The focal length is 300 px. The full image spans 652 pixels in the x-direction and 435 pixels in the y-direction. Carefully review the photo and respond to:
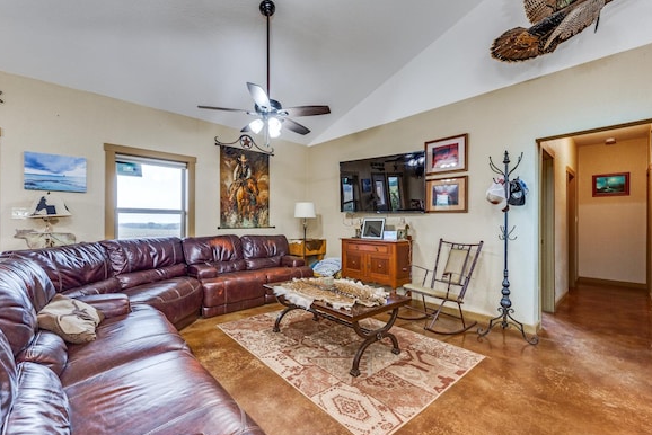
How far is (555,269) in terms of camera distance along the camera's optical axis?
13.2 ft

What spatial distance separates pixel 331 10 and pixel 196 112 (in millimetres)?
2521

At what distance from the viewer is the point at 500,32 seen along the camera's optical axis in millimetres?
3359

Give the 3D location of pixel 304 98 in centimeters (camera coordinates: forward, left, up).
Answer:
(463, 34, 184)

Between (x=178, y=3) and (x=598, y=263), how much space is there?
7.60 m

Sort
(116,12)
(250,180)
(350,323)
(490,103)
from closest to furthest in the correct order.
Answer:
(350,323) < (116,12) < (490,103) < (250,180)

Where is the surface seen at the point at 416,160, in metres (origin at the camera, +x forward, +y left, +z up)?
(4.14, -1.27, 0.79)

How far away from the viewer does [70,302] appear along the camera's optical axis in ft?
7.01

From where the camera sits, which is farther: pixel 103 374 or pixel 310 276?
pixel 310 276

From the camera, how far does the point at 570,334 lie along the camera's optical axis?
3095 millimetres

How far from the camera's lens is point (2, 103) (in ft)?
10.9

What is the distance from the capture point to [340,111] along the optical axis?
5.14 meters

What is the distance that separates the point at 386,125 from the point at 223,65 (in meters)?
2.42

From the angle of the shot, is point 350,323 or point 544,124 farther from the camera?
point 544,124

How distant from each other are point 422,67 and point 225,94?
2.79 m

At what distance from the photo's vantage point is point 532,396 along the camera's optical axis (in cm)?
201

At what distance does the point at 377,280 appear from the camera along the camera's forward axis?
13.5 ft

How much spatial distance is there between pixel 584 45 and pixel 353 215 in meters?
3.46

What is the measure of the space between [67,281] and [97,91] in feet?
8.01

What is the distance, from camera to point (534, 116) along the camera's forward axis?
3132mm

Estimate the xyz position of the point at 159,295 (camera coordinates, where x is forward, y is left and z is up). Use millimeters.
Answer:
(3023, 1681, -794)

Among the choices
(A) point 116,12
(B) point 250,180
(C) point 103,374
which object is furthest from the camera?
(B) point 250,180

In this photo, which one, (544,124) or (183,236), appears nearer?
(544,124)
